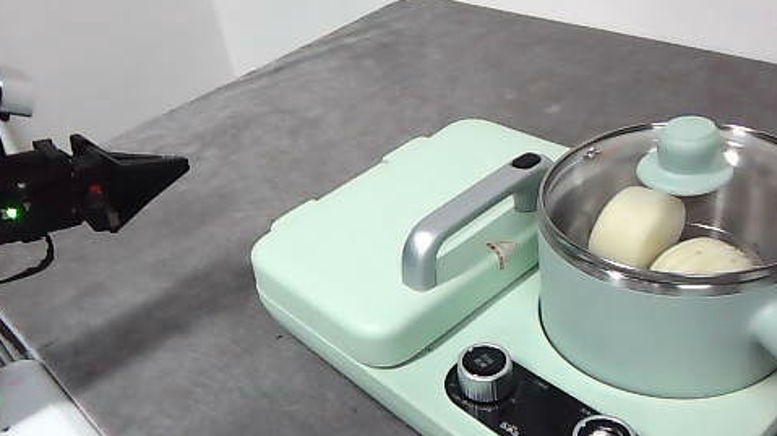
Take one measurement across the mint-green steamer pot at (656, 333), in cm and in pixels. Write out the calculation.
Real size ≈ 16.4 cm
Edge pixels: (686, 396), (733, 126)
Size in pixels = √((733 - 686)² + (396 - 126)²) = 274 px
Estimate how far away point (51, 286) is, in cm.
72.2
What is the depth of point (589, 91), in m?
0.825
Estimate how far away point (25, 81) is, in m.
0.495
